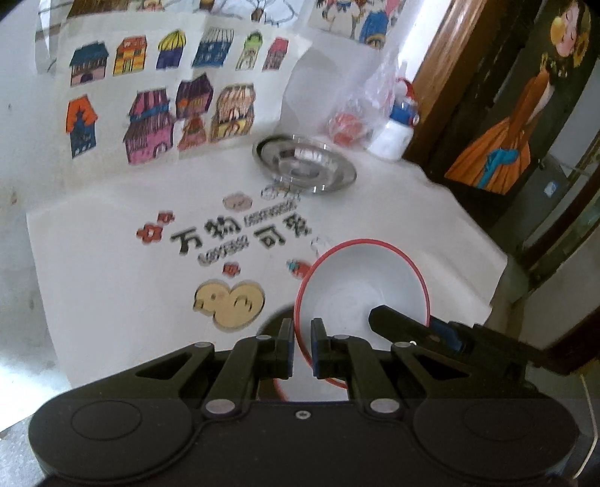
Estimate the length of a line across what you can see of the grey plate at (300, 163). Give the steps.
Actual size ≈ 16.9 cm
Edges: (253, 149), (355, 180)
Size in the image = √((355 − 253)² + (180 − 149)²) = 107 px
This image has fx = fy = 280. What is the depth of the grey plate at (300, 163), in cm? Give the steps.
Depth = focal length × actual size / size in the image = 280 × 16.9 / 107 = 44.2 cm
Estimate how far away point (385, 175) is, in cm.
56.0
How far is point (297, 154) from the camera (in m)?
0.468
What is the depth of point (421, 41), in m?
0.488
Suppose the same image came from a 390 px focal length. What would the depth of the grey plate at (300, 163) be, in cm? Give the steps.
Depth = focal length × actual size / size in the image = 390 × 16.9 / 107 = 61.6 cm
